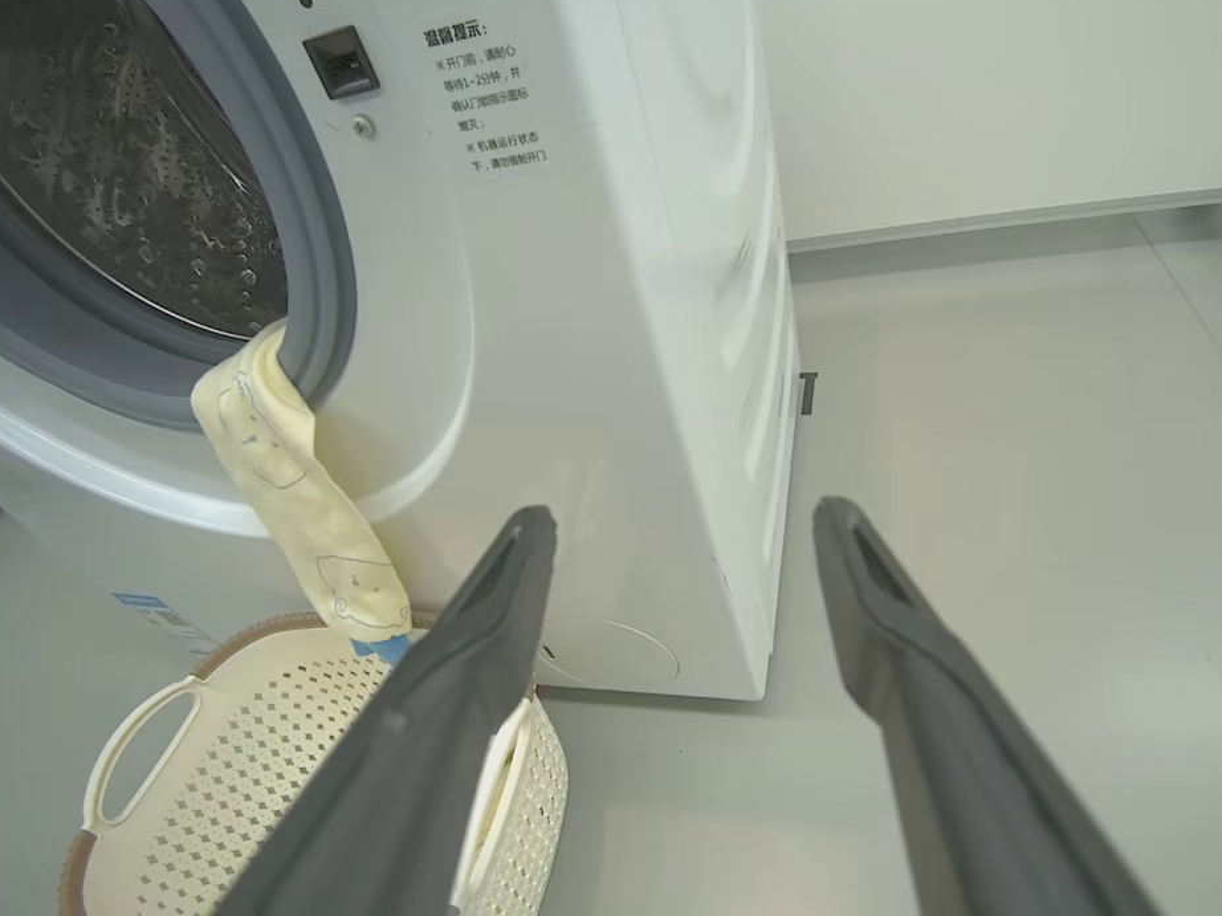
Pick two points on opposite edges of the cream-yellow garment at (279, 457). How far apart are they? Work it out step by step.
Actual size ≈ 19.6 cm
Endpoints: (234, 356), (362, 641)
Size in pixels = √((362 - 234)² + (641 - 356)²) = 312 px
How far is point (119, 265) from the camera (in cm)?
45.1
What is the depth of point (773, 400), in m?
0.544
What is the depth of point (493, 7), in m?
0.196
